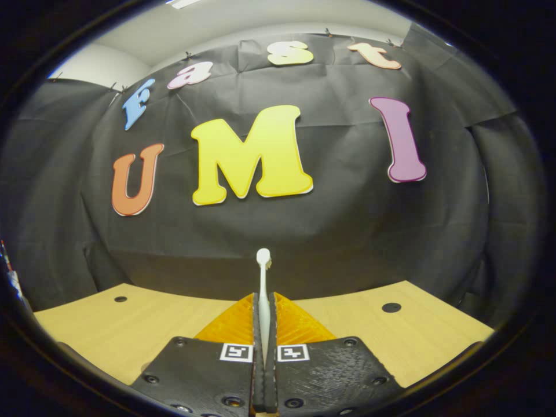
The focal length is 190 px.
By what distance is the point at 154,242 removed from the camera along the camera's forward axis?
1.689 ft

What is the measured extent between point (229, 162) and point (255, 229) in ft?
0.764

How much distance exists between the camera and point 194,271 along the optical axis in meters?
0.498

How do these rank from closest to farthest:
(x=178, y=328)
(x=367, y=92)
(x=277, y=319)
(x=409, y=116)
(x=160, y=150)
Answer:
(x=277, y=319) < (x=178, y=328) < (x=409, y=116) < (x=367, y=92) < (x=160, y=150)

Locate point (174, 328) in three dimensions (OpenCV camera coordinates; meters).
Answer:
(-0.252, 0.337, 0.313)

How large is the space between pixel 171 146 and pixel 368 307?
835 mm

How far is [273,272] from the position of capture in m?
0.485

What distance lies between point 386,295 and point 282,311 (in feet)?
1.565

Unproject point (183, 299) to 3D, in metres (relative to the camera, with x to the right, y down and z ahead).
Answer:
(-0.307, 0.340, 0.486)

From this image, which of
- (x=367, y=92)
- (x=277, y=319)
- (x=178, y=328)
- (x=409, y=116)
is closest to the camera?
(x=277, y=319)

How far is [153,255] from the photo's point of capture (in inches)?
20.09

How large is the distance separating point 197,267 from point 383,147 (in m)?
0.667

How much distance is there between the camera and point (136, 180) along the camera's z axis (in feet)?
1.813

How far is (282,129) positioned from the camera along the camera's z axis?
1.638 ft

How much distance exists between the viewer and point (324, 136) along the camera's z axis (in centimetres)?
47.7

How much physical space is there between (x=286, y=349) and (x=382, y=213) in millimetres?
474

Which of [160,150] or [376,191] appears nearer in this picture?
[376,191]

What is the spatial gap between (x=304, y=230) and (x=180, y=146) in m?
0.506

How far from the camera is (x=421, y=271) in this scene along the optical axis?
1.417 feet

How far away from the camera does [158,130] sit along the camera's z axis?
1.850ft

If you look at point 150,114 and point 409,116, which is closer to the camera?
point 409,116

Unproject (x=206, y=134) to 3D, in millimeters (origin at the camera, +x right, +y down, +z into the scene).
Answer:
(-230, -278, 532)
